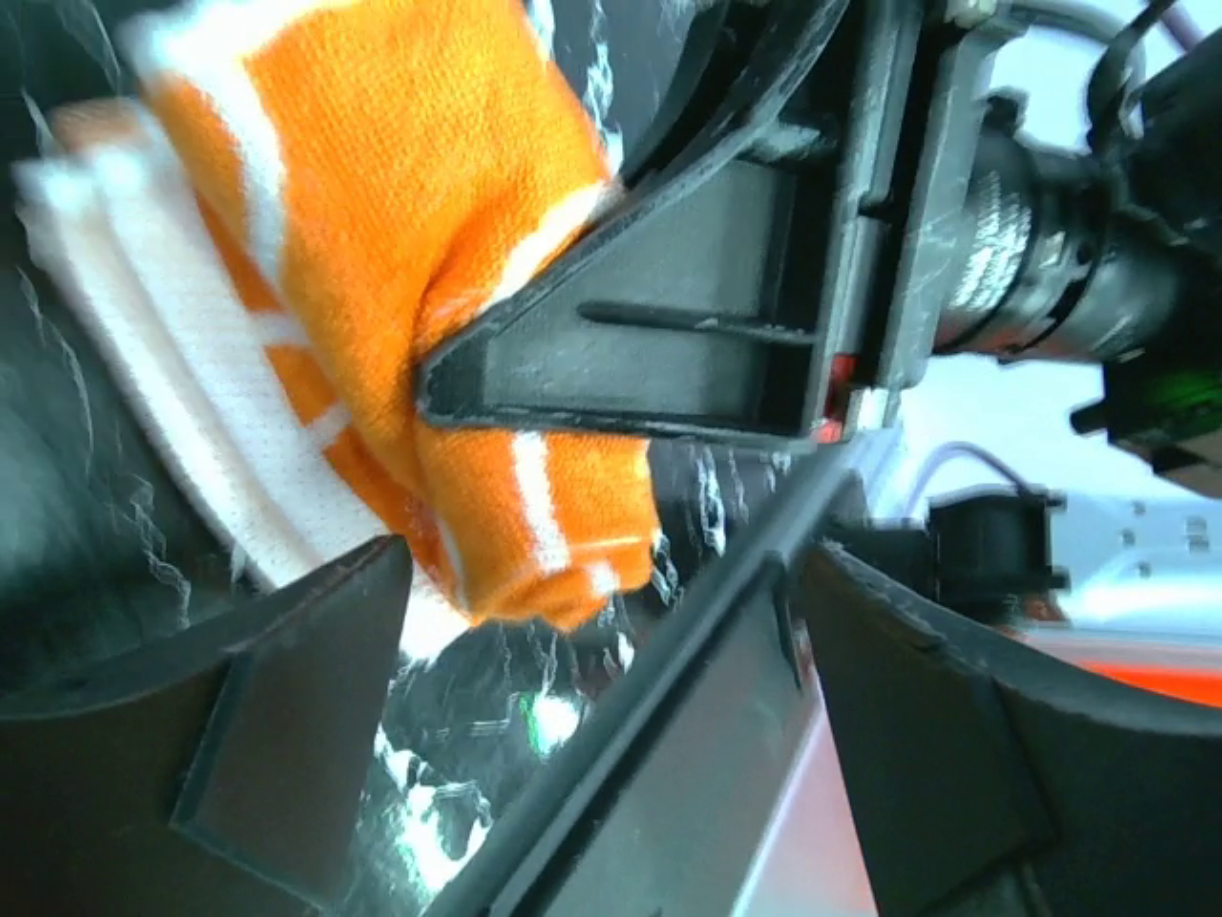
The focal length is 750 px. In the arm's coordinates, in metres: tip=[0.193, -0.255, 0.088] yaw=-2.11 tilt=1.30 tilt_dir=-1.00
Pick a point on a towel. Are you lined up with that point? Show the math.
Towel: at (337, 176)
Where the gripper would land if lowered vertically: (572, 562)
Error right in the image ~ -0.054 m
Error up in the image ~ 0.063 m
Image right, in the arm's axes = (cos(yaw), sin(yaw)) = (cos(-2.11), sin(-2.11)) = (-0.513, -0.858)
Image up, in the arm's axes = (-sin(yaw), cos(yaw)) = (0.858, -0.513)
Move = error right * image right + error up * image up = -0.054 * (-0.513, -0.858) + 0.063 * (0.858, -0.513) = (0.082, 0.014) m
Target = tip + move = (0.193, -0.255) + (0.082, 0.014) = (0.275, -0.241) m
Length of the move = sqrt(0.082**2 + 0.014**2) = 0.083 m
Lined up (within 0.02 m)? 0.083 >= 0.02, so no
